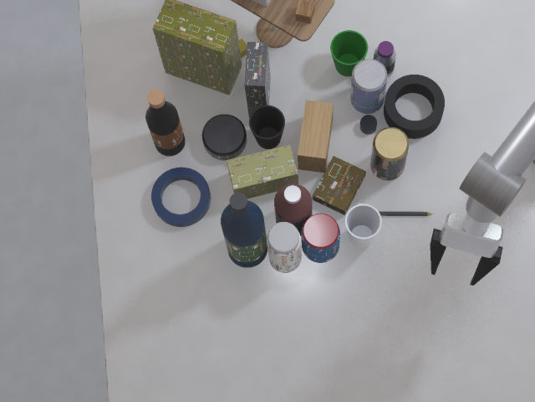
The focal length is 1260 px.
the bottle near (x=386, y=56) distance to camera: 239 centimetres.
estimated depth of the spot at pixel (x=230, y=362): 232 centimetres.
nearer the camera, the cup near (x=267, y=126) or the spot at pixel (x=97, y=387): The cup near (x=267, y=126).
proximity winner the spot at pixel (x=59, y=398) vs the spot at pixel (x=433, y=187): The spot at pixel (x=433, y=187).
